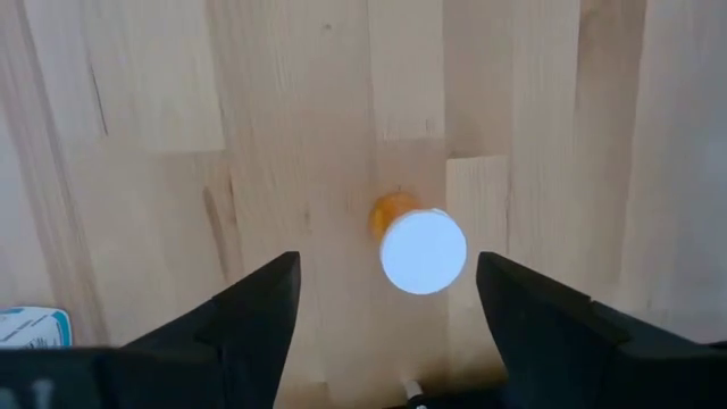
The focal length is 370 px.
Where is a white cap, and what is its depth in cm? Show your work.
Location: (423, 253)
Endpoints: (384, 271), (461, 232)
Size in pixels = sqrt((461 - 384)^2 + (271 - 232)^2) = 86 px
True size ≈ 4.3 cm
Distance from the camera = focal length * true size / size in pixels = 370 * 4.3 / 86 = 18.5 cm
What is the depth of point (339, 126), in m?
0.23
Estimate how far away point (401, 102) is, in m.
0.23
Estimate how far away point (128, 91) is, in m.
0.21
